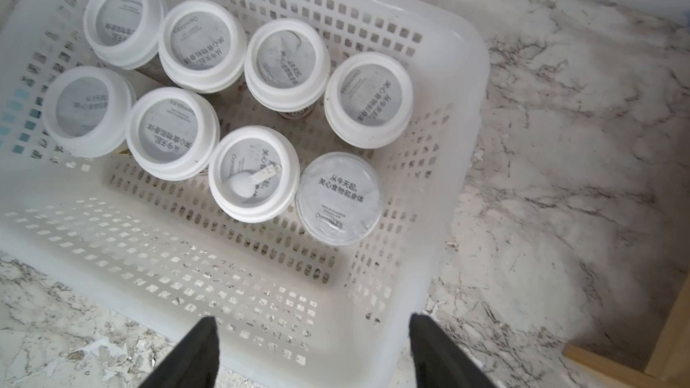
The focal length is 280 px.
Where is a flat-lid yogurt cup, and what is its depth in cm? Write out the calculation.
Position in the image: (174, 125)
Endpoints: (152, 175), (190, 91)
Size in the image = sqrt((190 - 152)^2 + (175 - 91)^2) = 92 px
Physical size: about 6.8 cm
Depth = focal length * physical size / size in the image = 280 * 6.8 / 92 = 20.7 cm
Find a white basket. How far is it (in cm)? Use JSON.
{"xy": [312, 307], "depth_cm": 25.2}
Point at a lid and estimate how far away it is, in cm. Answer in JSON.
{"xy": [340, 198], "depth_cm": 23.0}
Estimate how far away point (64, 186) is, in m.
0.260
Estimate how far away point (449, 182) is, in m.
0.186
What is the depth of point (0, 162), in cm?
21.2
